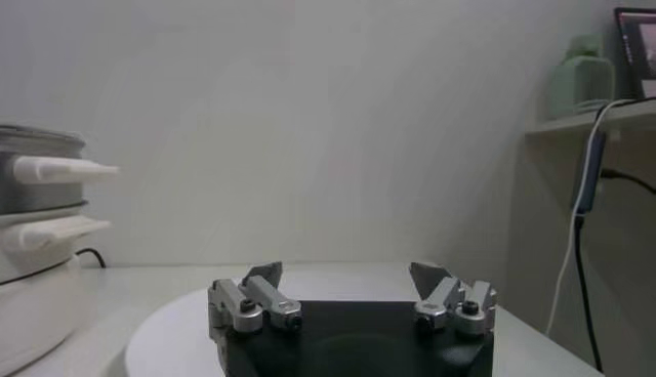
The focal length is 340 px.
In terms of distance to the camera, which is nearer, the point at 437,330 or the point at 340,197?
the point at 437,330

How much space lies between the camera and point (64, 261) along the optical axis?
364 mm

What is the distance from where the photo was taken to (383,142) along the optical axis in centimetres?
71.6

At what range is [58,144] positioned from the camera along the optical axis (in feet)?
1.12

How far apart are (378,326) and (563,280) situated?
0.82 metres

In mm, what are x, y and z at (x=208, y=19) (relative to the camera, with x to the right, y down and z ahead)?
(-240, -331, 650)

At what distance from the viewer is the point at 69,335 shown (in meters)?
0.38

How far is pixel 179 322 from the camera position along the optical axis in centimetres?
37.5

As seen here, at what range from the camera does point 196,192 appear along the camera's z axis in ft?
2.19

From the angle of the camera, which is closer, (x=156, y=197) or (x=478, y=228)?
(x=156, y=197)

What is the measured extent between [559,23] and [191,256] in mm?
954

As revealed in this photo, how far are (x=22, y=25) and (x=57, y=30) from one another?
2.28 inches

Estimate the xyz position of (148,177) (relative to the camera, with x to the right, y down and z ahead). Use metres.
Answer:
(-0.359, -0.024, 0.652)

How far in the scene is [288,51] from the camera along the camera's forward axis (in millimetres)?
675

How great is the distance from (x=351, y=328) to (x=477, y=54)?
0.76 meters

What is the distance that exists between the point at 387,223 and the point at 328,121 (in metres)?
0.25

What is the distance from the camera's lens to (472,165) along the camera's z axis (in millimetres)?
751

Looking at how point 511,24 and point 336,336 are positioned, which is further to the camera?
point 511,24

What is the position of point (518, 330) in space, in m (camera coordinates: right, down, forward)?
(0.235, 0.177, 0.421)

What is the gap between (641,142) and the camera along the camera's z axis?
2.469ft

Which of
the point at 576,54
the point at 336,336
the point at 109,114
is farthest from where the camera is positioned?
the point at 576,54

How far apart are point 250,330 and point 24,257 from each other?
0.31 metres

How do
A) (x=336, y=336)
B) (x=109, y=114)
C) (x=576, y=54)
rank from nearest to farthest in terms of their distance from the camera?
(x=336, y=336), (x=109, y=114), (x=576, y=54)
